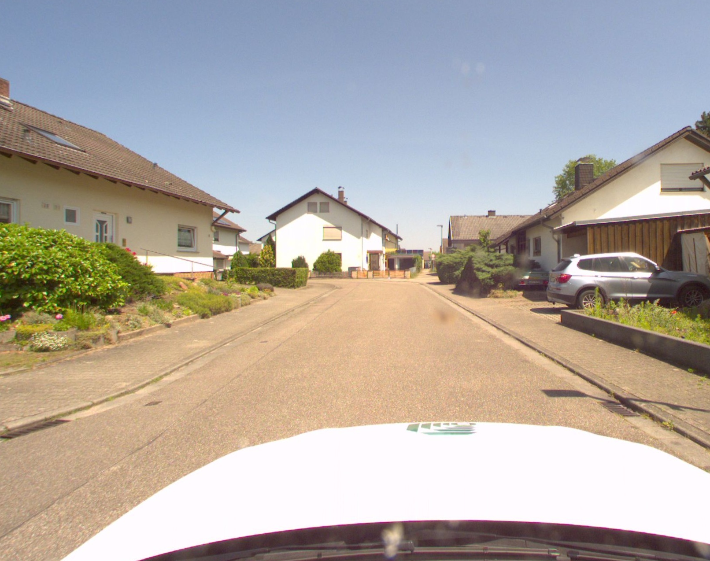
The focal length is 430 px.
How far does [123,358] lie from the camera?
820 centimetres

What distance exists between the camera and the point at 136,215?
678 inches

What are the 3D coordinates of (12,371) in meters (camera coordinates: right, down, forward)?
(-4.79, 1.27, 7.32)

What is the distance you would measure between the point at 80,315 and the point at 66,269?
0.93 m

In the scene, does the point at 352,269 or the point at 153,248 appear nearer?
the point at 153,248

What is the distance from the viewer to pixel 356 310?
47.2 feet

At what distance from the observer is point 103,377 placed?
691 cm

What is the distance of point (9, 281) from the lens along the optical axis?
8903 mm

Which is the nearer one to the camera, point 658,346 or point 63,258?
point 658,346

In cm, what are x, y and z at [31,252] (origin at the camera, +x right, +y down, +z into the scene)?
(-579, -55, 916)

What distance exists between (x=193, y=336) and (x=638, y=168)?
692 inches

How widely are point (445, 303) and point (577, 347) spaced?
957 centimetres

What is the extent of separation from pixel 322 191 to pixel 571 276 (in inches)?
1472

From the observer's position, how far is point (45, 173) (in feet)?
45.1

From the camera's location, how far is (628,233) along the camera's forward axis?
13412 millimetres

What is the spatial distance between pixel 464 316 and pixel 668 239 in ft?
26.8

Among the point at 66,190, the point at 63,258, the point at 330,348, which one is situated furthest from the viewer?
the point at 66,190

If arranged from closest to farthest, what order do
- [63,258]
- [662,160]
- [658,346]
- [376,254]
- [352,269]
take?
1. [658,346]
2. [63,258]
3. [662,160]
4. [352,269]
5. [376,254]

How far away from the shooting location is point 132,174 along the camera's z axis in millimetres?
17533

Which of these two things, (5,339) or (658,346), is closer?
(658,346)

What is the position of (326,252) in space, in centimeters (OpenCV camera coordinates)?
(-256, -300, 4687)

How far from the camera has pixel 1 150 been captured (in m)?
11.5

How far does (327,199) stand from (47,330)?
3912cm
